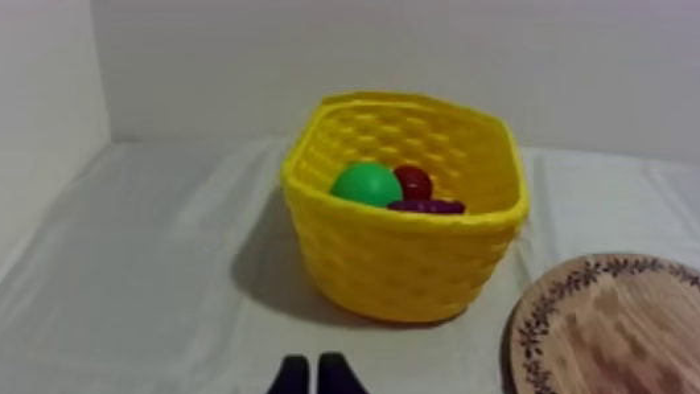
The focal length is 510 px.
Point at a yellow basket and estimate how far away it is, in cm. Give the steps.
Pixel: (404, 271)
Edges: (287, 202), (527, 214)
Size in the image = √((527 − 287)² + (214 − 202)²) = 240 px
Actual size ≈ 16.9 cm
Distance from the camera = focal length × actual size ÷ size in the image = 510 × 16.9 ÷ 240 = 35.9 cm
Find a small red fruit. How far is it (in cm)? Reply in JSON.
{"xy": [414, 179], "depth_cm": 49.9}
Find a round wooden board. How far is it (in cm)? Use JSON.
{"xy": [650, 372], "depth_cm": 31.6}
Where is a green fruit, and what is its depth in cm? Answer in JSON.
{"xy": [367, 185], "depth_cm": 45.0}
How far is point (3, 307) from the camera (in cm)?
44.7
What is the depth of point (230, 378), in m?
0.36
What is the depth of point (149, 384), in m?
0.36
